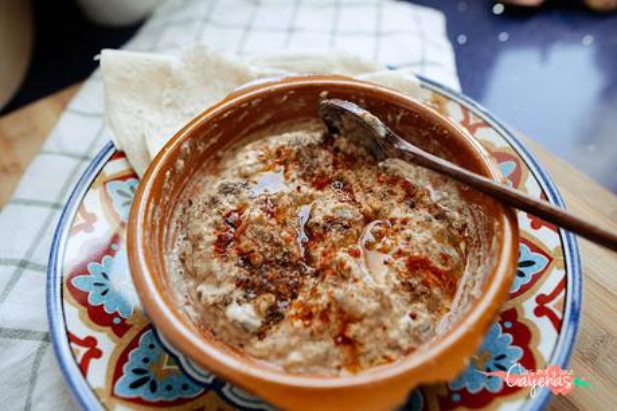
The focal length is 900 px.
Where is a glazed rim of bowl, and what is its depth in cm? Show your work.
Location: (280, 376)
Edges: (129, 242), (511, 274)
Span in pixels = √((511 - 129)² + (274 - 242)²) = 383 px
True span ≈ 14.7 cm
Depth = focal length × true span / span in pixels = 900 × 14.7 / 383 = 34.5 cm
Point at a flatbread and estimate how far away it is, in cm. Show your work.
Location: (203, 85)
Edges: (106, 104), (410, 71)
Span in pixels = √((410 - 106)² + (104 - 71)²) = 306 px
True span ≈ 15.7 cm
Depth = focal length × true span / span in pixels = 900 × 15.7 / 306 = 46.2 cm
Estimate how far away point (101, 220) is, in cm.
42.0
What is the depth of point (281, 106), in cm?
43.3
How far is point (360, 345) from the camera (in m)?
0.351
